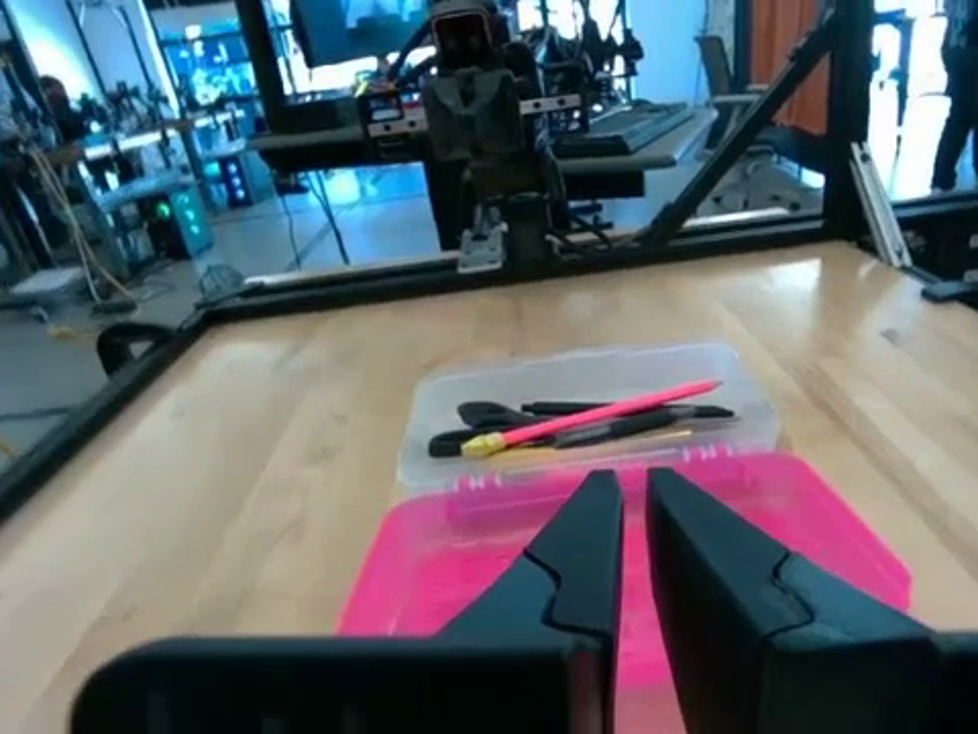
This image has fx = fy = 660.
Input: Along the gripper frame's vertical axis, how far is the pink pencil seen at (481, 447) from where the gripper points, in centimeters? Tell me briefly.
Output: You'd move 13.1 cm down.
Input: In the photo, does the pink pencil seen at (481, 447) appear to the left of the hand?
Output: Yes.
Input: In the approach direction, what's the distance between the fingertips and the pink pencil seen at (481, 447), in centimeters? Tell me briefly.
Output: 28.1 cm in the pointing direction.
